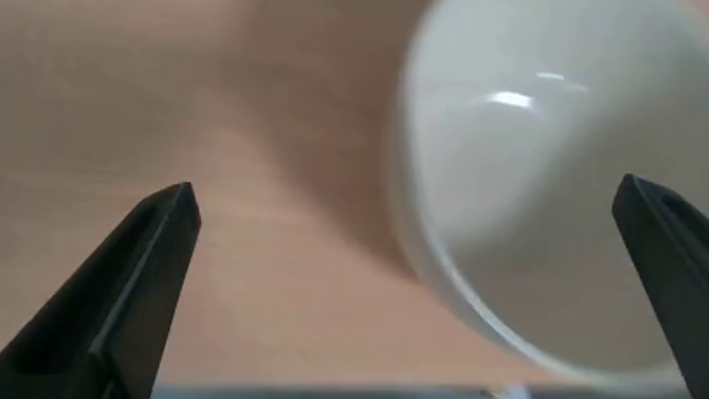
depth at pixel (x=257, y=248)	21.0 cm
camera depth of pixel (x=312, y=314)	21.3 cm
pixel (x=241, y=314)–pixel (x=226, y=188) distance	4.7 cm
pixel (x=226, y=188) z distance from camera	20.9 cm
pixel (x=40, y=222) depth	18.8 cm
